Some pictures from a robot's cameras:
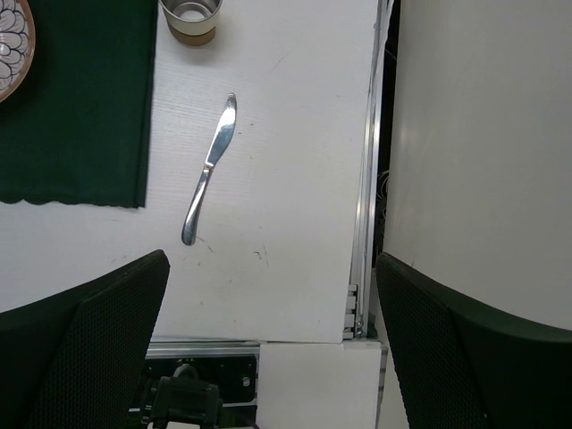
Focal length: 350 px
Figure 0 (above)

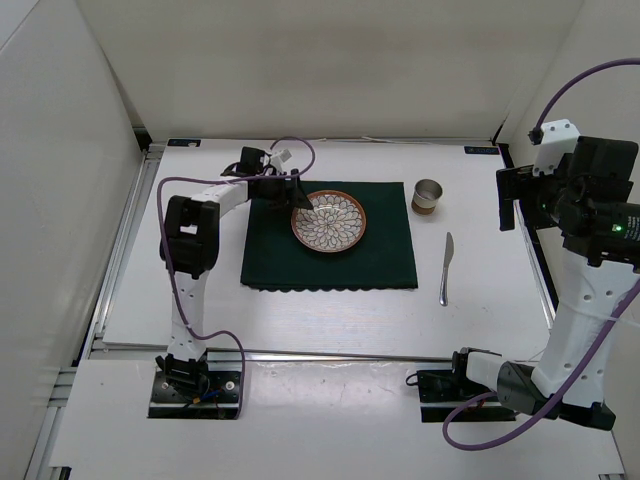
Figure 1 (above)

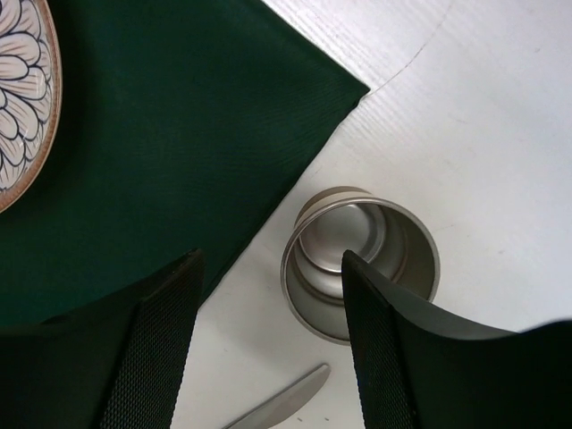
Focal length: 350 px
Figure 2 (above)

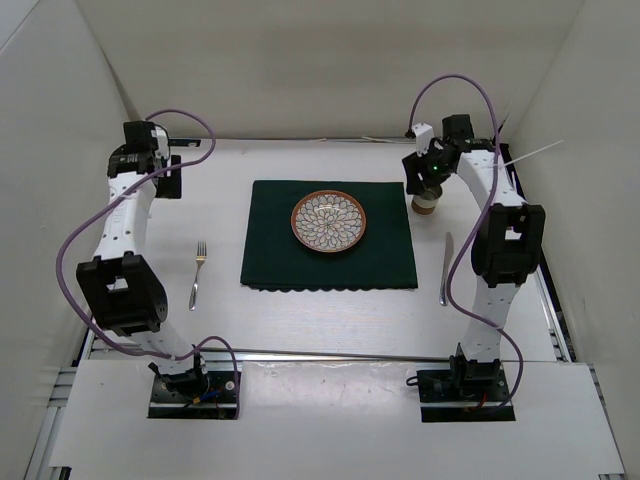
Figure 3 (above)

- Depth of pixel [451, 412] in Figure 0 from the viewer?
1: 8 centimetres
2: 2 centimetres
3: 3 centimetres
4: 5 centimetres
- 1
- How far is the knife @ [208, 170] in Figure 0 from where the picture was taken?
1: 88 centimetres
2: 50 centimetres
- 2
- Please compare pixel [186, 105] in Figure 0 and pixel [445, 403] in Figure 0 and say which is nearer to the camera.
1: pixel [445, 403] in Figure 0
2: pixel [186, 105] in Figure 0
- 1
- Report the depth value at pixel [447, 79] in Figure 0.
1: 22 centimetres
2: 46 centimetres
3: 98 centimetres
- 2
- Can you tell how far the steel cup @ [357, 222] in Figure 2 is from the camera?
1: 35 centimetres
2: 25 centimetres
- 2
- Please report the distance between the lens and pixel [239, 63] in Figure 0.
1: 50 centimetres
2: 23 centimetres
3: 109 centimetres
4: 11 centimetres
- 1
